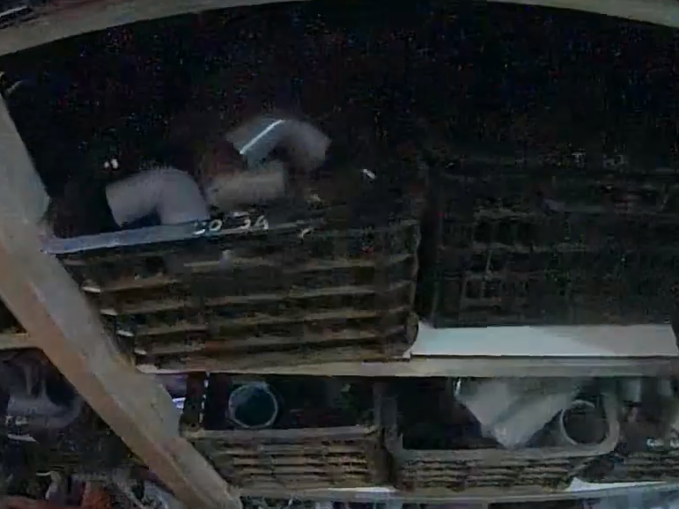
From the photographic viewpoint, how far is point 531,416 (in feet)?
2.096

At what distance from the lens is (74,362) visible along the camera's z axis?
58.8 cm

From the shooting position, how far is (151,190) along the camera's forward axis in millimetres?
441

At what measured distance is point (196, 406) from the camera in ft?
2.357

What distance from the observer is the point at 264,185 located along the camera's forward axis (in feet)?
1.523

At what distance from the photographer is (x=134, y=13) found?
0.930ft

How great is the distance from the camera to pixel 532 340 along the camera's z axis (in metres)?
0.531

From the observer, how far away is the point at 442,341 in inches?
21.26
